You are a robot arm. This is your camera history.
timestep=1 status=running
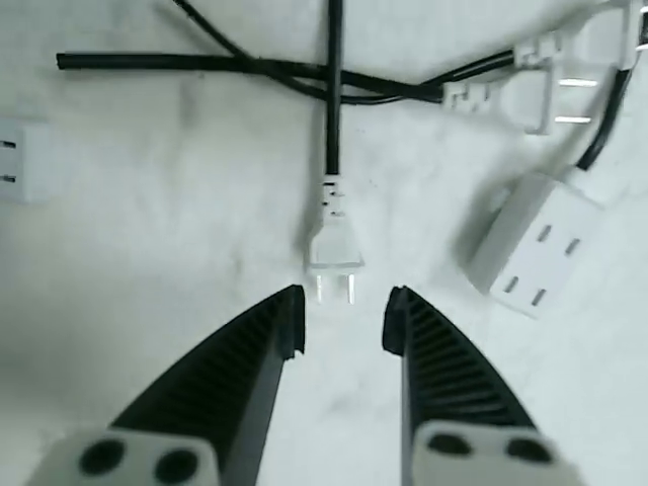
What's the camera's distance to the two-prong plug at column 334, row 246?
Approximately 17.7 cm.
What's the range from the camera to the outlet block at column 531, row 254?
Approximately 16.3 cm.
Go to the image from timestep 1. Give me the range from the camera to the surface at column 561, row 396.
Approximately 20.7 cm.
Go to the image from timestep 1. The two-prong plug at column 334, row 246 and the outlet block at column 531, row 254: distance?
Approximately 7.2 cm.
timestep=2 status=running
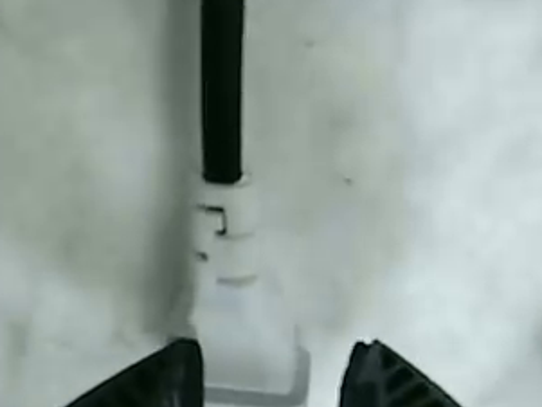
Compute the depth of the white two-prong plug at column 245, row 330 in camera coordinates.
Approximately 11.6 cm.
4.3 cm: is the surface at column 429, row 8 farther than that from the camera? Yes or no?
Yes.
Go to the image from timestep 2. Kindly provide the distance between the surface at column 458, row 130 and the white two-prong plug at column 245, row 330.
Approximately 4.1 cm.
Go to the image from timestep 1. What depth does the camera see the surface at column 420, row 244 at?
Approximately 18.3 cm.
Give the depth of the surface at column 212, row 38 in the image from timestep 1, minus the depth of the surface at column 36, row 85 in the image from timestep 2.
5.0 cm.
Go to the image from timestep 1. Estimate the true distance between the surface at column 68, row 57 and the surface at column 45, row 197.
Approximately 5.6 cm.
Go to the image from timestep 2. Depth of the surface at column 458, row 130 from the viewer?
Approximately 11.1 cm.
